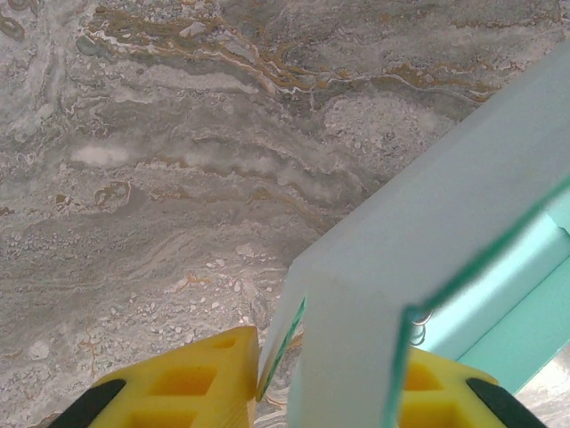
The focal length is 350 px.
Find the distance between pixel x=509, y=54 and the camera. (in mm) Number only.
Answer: 226
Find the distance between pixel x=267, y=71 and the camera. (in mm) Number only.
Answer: 218
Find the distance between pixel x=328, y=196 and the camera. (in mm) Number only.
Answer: 209
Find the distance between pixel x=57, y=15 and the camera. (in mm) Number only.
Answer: 218
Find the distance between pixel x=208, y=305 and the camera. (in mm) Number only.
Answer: 199
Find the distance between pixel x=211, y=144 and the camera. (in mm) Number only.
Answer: 211
